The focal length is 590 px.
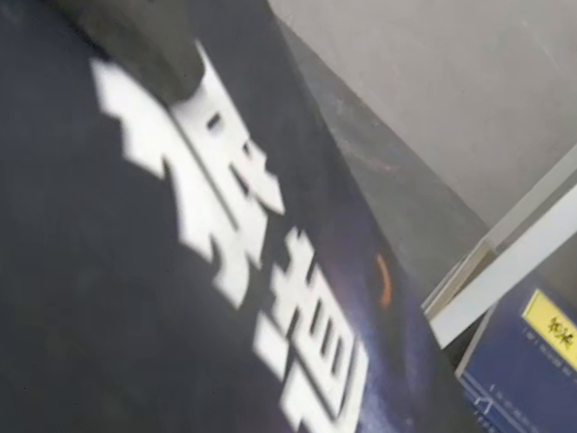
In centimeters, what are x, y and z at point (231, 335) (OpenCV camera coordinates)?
(-1.0, 2.0, 10.1)

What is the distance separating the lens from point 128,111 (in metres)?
0.100

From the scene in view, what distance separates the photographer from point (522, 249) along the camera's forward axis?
0.218 metres

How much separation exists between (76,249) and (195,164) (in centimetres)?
3.9

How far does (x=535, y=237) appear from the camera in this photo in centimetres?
21.4

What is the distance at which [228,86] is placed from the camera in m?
0.140

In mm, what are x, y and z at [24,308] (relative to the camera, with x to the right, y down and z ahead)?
(-30, 10, 68)

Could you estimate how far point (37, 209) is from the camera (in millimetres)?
76

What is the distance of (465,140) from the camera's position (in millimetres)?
565

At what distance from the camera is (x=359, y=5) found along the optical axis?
0.595 metres

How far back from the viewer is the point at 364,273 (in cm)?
16.3

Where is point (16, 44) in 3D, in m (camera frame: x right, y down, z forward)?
(-0.036, -0.021, 0.084)

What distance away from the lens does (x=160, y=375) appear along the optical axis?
3.24 inches

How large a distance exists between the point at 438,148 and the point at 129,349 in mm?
531

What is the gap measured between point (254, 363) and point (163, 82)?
1.99 inches

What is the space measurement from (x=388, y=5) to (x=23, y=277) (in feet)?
1.832

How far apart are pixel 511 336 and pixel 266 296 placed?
0.223 metres

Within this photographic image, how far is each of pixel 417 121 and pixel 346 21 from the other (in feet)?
0.383
